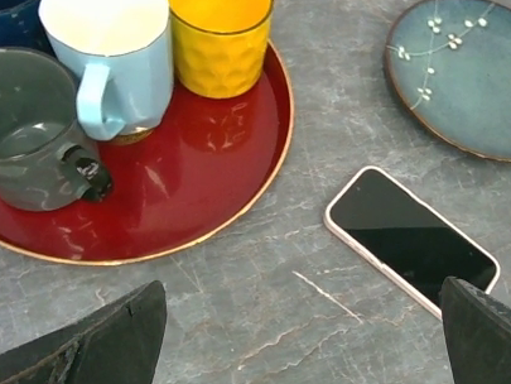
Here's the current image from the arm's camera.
Nudging the yellow mug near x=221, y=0 sideways with fingers on its left side in the camera's view: toward the gripper or away from the gripper?
Answer:
Toward the gripper.
If a rail moved the gripper sideways until it reached the yellow mug, would it carry the gripper right or left in the camera image?
Answer:
Left.
